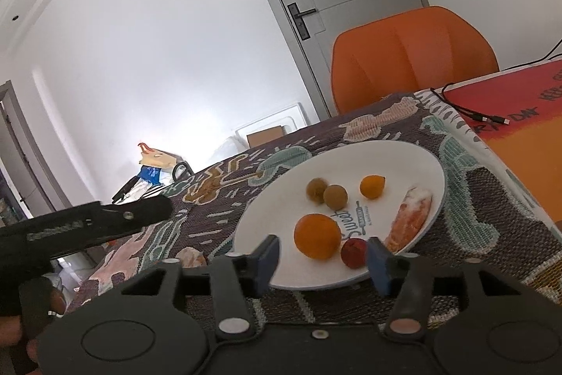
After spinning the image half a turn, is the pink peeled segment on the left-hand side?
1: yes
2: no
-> 1
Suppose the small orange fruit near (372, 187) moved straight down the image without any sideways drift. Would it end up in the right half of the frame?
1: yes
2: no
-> 1
